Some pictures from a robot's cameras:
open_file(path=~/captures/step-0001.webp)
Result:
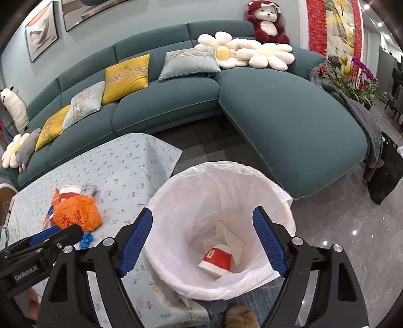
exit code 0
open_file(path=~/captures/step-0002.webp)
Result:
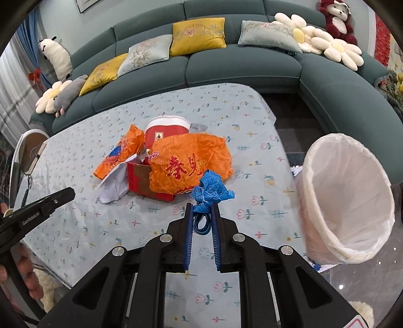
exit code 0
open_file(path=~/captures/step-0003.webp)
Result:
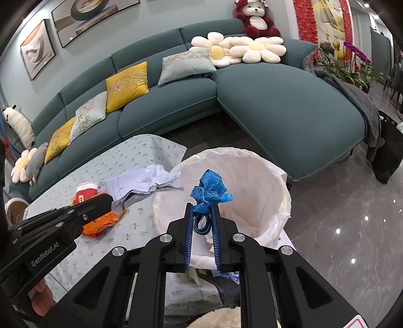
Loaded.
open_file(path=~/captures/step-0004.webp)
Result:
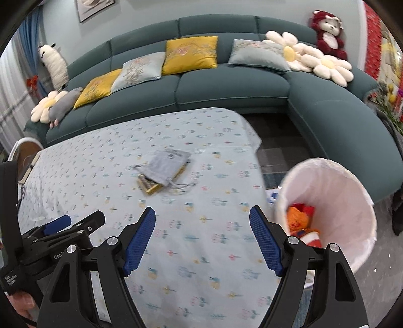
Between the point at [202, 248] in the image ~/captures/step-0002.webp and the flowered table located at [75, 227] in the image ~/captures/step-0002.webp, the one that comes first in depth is the point at [202, 248] in the image ~/captures/step-0002.webp.
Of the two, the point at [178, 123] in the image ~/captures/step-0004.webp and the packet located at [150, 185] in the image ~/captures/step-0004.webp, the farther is the point at [178, 123] in the image ~/captures/step-0004.webp.
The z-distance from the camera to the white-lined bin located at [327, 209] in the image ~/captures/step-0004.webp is 30.8 cm.
